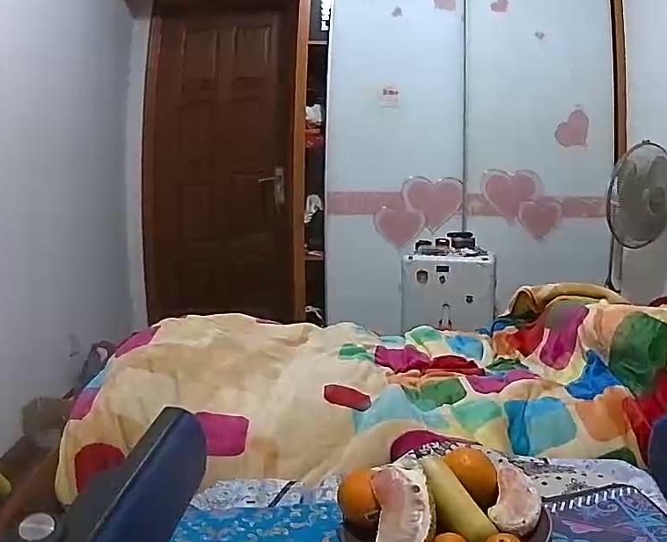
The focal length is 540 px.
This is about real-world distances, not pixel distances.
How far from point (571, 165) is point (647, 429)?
1.83 meters

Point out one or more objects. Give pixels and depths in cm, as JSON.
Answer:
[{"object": "yellow-green banana", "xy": [458, 504], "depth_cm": 43.8}, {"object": "colourful quilt", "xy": [428, 377], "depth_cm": 104.0}]

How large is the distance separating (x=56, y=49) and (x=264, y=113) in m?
1.24

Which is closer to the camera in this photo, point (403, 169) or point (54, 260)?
point (54, 260)

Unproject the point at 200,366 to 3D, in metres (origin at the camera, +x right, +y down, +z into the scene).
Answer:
(-0.241, 0.168, 0.936)

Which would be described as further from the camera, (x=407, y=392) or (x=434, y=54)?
(x=434, y=54)

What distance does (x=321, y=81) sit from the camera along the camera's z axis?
233.5 cm

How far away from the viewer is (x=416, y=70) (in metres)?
2.25

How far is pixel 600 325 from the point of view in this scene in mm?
980

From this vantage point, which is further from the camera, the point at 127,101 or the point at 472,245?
the point at 127,101

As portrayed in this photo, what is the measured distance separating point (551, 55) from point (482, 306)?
1.24 metres

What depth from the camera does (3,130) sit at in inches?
60.95

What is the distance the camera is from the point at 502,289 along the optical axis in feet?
7.57

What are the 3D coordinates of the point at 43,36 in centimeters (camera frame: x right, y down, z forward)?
(-116.5, -87.5, 174.1)

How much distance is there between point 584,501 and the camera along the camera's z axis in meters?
0.49

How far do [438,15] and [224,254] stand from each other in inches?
65.02

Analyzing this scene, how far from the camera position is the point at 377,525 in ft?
1.52

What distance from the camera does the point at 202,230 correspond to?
9.582 feet
